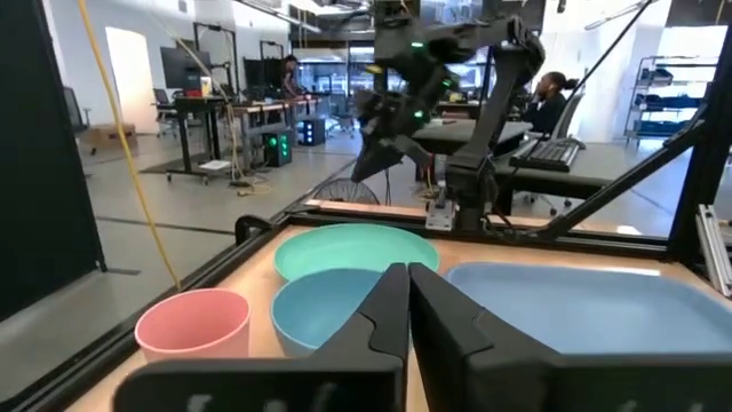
distance camera to the surface at (702, 148):
0.58 metres
farther of the surface at (679, 338) and the surface at (141, 101):
The surface at (141, 101)
the surface at (661, 72) distance from the surface at (236, 31):
5.36 metres
the surface at (661, 72) camera range:
4.29 metres
real distance the surface at (679, 338) to the surface at (141, 101):
6.01 metres
